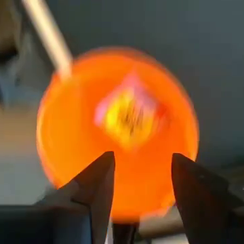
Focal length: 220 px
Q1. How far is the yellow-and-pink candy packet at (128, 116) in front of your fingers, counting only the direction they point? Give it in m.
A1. approximately 0.155m

